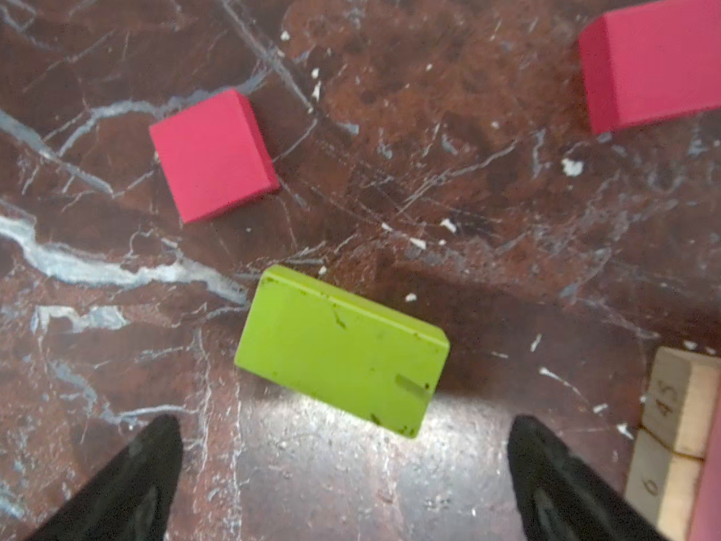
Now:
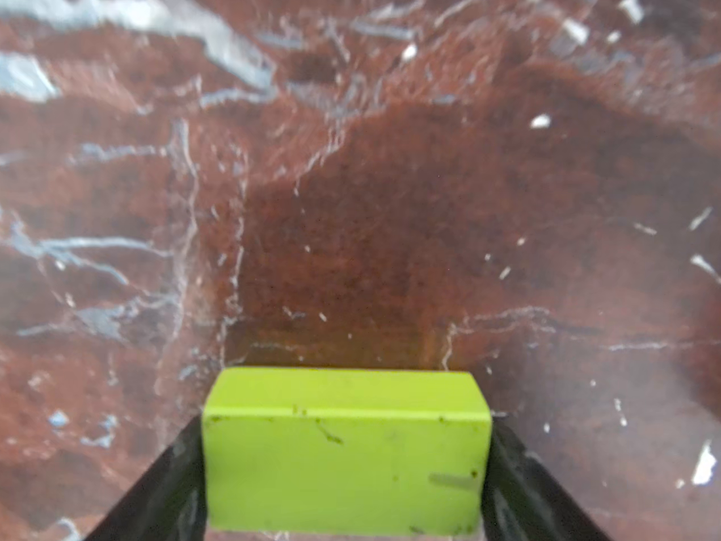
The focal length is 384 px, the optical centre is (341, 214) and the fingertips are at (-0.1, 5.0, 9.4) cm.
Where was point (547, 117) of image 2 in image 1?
[414, 294]
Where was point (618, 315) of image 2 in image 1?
[500, 417]
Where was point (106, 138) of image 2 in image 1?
[155, 345]
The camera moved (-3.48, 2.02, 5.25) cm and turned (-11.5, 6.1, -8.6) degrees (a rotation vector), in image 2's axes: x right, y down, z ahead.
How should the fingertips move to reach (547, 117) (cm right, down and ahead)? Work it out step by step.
Same point in image 1: (414, 294)
Lens distortion: small
With the camera's turn undone = (414, 294) rotated by (11.5, -6.1, 8.6) degrees = (365, 222)
Shift in x = 365 - 547 = -182 px
Pixels from centre = 365 - 341 = 24 px
Depth = (focal length × move right - pixels from centre × move ahead) / shift = (384 × (-3.48) - 24 × 5.25) / (-182) = (-1336.32 - 126) / (-182) = -1462.32 / (-182) = 8.0 cm
Right of the camera ≈ 4.4 cm
Down from the camera ≈ -1.9 cm
From the fingertips = (right, down, depth) - fingertips = (4.4, -1.9, 8.0) - (-0.1, 5.0, 9.4) = (4.5, -6.9, -1.4) cm
If I closed now, would that point be between the fingertips? no
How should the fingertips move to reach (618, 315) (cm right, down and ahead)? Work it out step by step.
Same point in image 1: (500, 417)
Lens distortion: small
With the camera's turn undone = (500, 417) rotated by (11.5, -6.1, 8.6) degrees = (421, 338)
Shift in x = 421 - 618 = -197 px
Pixels from centre = 421 - 341 = 80 px
Depth = (focal length × move right - pixels from centre × move ahead) / shift = (384 × (-3.48) - 80 × 5.25) / (-197) = (-1336.32 - 420) / (-197) = -1756.32 / (-197) = 8.9 cm
Right of the camera ≈ 6.5 cm
Down from the camera ≈ 2.2 cm
From the fingertips = (right, down, depth) - fingertips = (6.5, 2.2, 8.9) - (-0.1, 5.0, 9.4) = (6.6, -2.8, -0.5) cm
If I closed now, would that point be between the fingertips? no
